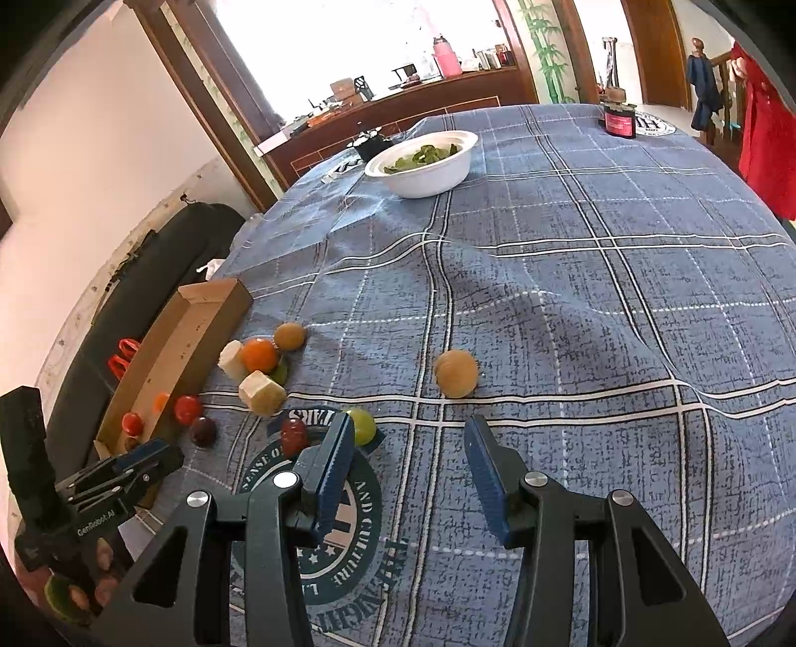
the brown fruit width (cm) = 3
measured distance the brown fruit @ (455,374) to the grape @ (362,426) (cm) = 6
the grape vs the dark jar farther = dark jar
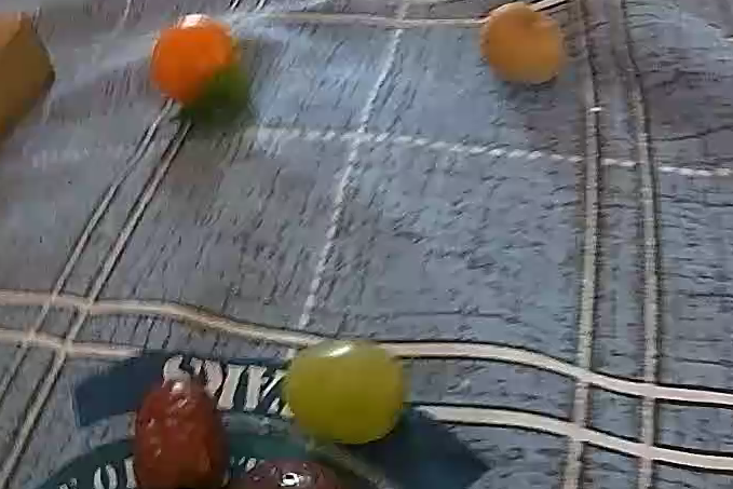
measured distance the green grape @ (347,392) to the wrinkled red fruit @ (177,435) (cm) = 4
